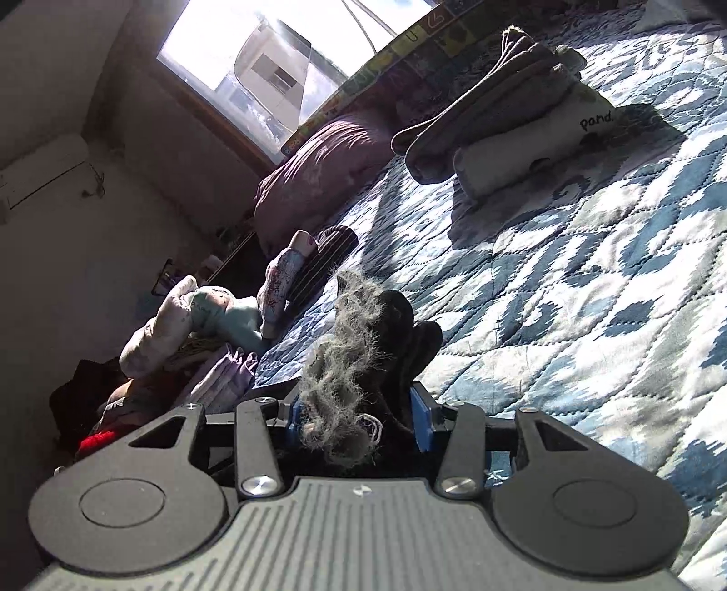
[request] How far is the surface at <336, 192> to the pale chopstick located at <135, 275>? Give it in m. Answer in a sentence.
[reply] I can't answer that: there isn't a pale chopstick in the photo.
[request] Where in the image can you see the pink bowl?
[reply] This image doesn't seem to have a pink bowl in it.
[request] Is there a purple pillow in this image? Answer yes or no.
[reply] yes
